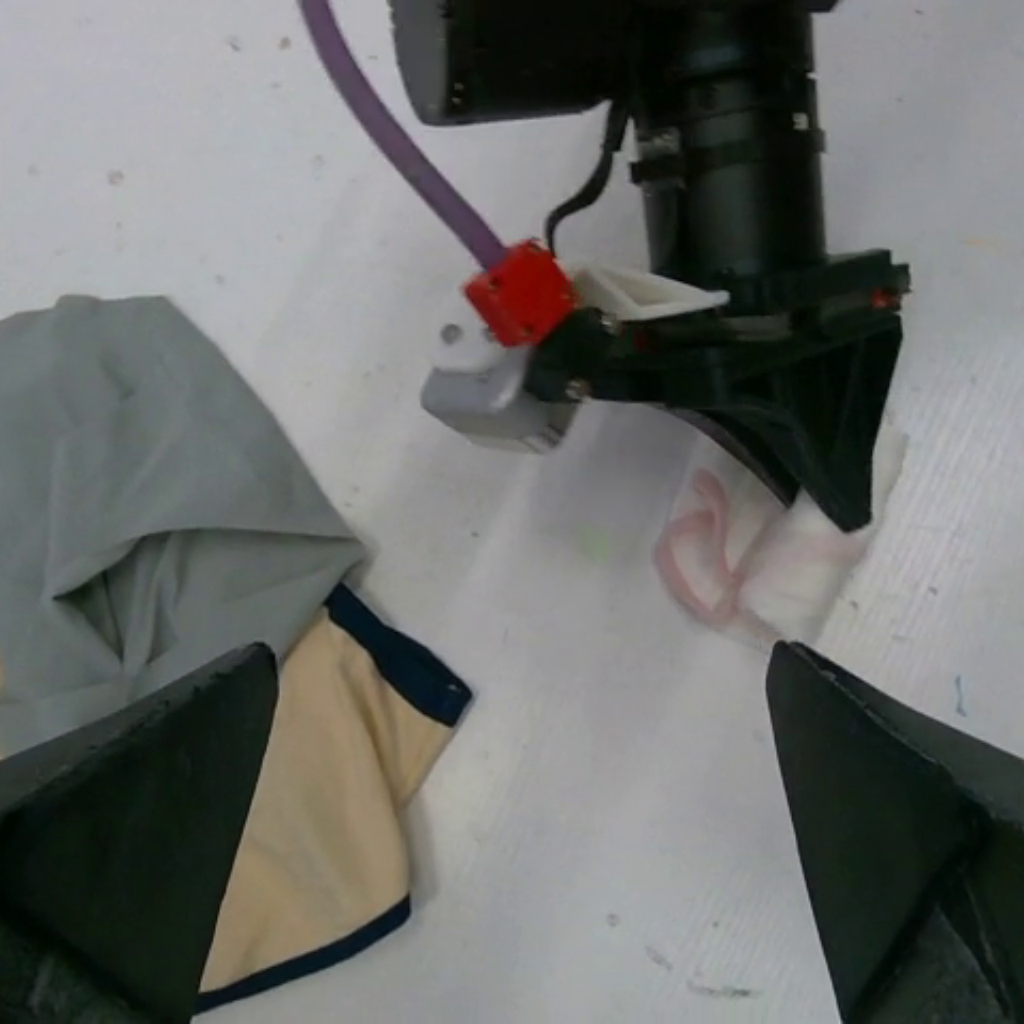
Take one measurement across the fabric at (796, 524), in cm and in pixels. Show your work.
True size ≈ 7.9 cm
Opposite edges: (685, 476), (865, 555)
Size in the image = sqrt((865 - 685)^2 + (555 - 476)^2) = 197 px
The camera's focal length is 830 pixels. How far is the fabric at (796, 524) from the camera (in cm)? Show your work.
Depth = focal length * true size / size in the image = 830 * 7.9 / 197 = 33.3 cm
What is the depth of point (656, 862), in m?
0.327
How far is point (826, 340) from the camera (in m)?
0.258
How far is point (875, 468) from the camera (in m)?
0.345
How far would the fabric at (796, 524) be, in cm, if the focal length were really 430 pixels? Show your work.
Depth = focal length * true size / size in the image = 430 * 7.9 / 197 = 17.2 cm
